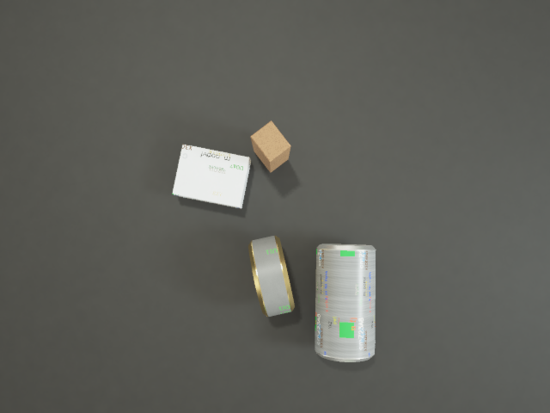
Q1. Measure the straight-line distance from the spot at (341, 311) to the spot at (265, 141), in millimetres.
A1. 194

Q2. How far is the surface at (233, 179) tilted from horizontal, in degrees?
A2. 0

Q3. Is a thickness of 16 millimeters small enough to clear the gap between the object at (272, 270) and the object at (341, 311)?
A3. yes

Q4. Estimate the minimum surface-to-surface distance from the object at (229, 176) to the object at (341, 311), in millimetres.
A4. 98

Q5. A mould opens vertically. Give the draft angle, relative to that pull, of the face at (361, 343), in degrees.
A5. 66

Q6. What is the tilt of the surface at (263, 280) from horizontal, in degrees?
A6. 2

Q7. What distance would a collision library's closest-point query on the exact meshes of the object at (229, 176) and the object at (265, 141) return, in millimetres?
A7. 10

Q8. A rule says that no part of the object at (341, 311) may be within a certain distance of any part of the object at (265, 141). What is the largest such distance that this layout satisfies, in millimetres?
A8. 102

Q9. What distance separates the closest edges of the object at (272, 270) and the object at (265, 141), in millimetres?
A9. 75

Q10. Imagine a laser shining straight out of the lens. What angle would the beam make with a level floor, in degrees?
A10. 87

